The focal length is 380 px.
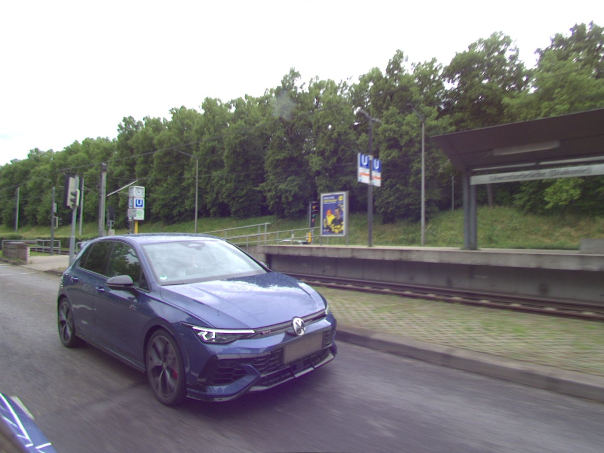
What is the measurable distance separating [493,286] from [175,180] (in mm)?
51863

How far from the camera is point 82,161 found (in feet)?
232

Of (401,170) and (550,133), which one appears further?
(401,170)

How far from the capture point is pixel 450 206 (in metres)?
42.2

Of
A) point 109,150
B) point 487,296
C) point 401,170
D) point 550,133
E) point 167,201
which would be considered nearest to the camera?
point 487,296

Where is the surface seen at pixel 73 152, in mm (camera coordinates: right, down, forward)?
(-46542, -14670, 78129)

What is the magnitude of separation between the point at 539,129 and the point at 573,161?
2705 millimetres

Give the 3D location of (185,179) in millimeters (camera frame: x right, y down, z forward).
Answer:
(-16956, -6639, 55537)

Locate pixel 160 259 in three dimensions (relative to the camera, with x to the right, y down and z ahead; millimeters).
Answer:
(-2243, 501, 6045)

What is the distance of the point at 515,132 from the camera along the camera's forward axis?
9973mm

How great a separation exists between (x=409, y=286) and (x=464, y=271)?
165cm

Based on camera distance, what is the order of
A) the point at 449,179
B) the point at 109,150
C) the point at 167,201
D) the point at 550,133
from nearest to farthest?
the point at 550,133 < the point at 449,179 < the point at 167,201 < the point at 109,150

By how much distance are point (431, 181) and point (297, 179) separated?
14490 millimetres

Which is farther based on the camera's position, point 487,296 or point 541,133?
point 541,133

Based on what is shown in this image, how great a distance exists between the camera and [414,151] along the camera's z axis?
105 feet

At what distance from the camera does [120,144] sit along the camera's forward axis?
6398 cm

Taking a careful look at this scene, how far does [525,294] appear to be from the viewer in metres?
9.52

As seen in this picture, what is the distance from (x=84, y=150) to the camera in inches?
2914

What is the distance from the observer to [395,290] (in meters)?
10.5

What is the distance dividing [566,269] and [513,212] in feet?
81.9

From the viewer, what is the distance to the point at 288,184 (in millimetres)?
41316

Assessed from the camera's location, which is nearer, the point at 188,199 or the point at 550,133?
the point at 550,133

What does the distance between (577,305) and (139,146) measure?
2477 inches
